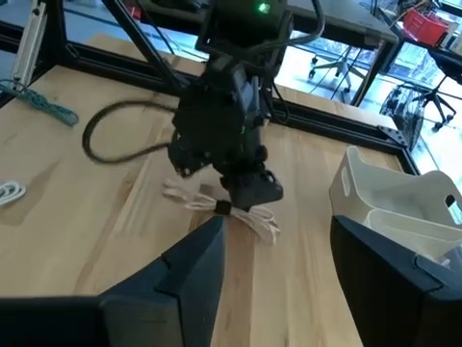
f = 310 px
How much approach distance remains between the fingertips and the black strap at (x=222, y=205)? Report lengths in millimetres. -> ~295mm
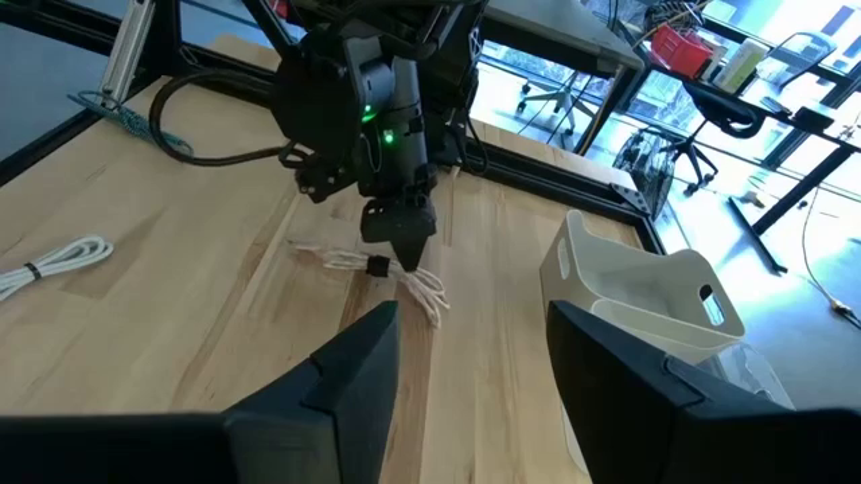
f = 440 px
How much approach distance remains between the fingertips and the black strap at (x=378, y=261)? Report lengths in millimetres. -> ~302mm
